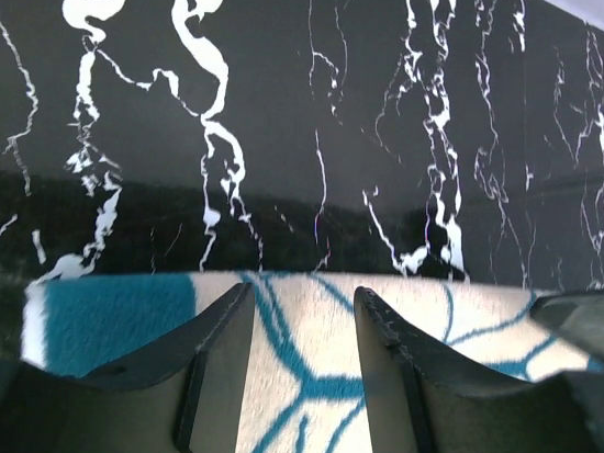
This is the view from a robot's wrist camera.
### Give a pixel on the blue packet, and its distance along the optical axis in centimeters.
Not found.

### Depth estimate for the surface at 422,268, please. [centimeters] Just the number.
23.2

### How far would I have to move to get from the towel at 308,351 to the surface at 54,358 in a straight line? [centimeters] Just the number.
9.4

